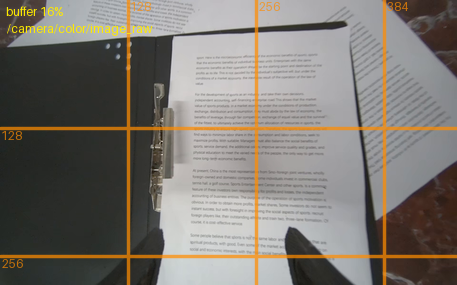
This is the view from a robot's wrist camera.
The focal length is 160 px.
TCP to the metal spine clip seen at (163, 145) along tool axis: 0.099 metres
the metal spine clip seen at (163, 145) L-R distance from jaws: Left by 0.064 metres
